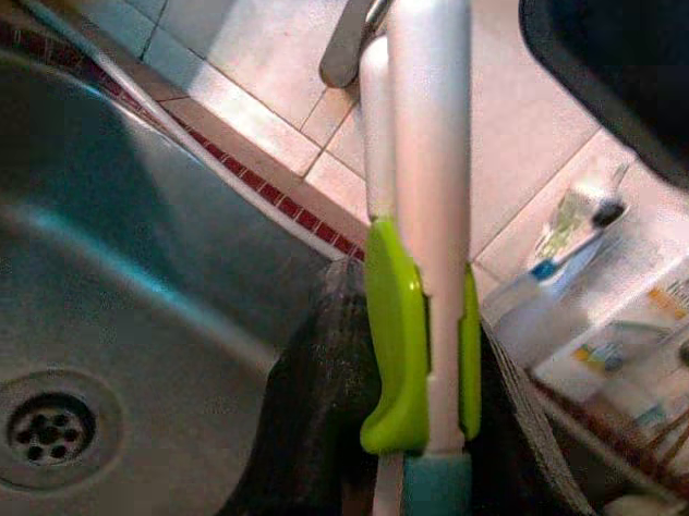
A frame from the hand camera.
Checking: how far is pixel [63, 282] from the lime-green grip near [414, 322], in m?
approx. 0.397 metres

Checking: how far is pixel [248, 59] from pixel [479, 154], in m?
approx. 0.231 metres

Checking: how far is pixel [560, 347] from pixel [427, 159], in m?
approx. 0.398 metres

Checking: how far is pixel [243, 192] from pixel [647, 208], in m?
approx. 0.353 metres

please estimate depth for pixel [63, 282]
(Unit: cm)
approx. 36.9 centimetres

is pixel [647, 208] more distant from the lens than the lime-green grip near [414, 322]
yes

